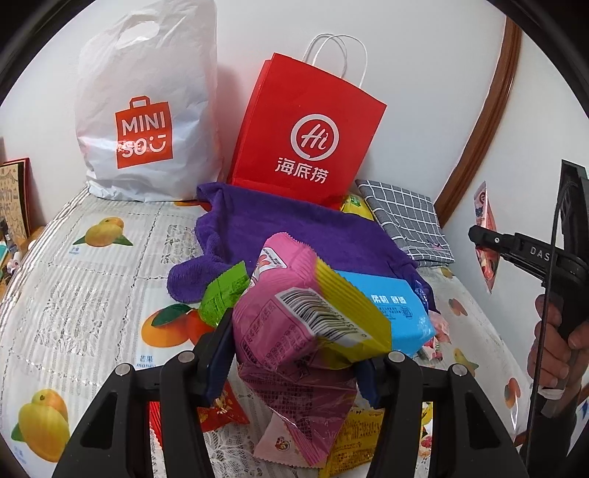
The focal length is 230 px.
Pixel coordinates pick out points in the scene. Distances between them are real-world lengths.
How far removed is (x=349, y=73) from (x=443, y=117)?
33.9cm

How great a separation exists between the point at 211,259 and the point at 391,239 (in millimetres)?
364

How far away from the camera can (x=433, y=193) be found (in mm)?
646

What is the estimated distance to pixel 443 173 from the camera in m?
0.60

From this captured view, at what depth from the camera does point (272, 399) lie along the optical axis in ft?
0.28

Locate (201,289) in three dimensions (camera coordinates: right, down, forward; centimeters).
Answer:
(-8.2, 3.1, 19.6)

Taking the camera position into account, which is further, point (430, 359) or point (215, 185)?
point (215, 185)

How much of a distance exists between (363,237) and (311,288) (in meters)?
0.38

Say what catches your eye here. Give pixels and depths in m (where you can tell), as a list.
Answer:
- pink snack packet (279, 327): 0.078 m
- blue pack (390, 304): 0.204 m
- red packet (221, 407): 0.116 m
- fruit-print cloth (92, 294)
- purple towel (295, 224): 0.392 m
- green packet (224, 294): 0.168 m

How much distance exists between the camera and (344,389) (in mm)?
88

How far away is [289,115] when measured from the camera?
307mm

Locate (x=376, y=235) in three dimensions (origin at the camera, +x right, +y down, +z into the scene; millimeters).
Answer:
(175, -41, 437)

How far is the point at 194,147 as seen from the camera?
0.911 feet

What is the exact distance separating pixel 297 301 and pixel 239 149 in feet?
1.09

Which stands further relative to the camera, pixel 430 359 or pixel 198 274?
pixel 430 359

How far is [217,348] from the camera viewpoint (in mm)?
80

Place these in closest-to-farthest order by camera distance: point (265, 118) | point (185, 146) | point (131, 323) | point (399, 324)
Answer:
point (131, 323) → point (399, 324) → point (185, 146) → point (265, 118)

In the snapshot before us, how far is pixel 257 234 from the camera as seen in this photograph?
0.33 metres
